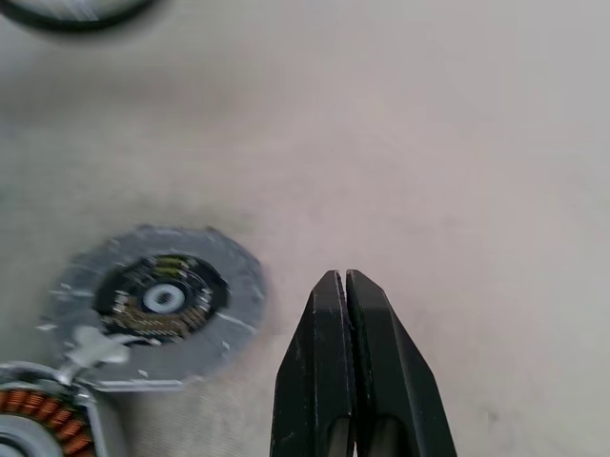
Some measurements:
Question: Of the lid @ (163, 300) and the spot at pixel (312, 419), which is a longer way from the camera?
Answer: lid @ (163, 300)

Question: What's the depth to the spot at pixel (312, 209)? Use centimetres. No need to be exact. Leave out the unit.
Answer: 22

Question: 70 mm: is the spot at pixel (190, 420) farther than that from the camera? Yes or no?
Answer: Yes.

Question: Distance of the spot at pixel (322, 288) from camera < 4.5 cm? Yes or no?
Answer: No.

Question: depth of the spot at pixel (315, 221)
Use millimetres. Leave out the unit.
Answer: 215

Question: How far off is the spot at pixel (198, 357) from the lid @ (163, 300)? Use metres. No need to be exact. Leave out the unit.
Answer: 0.03

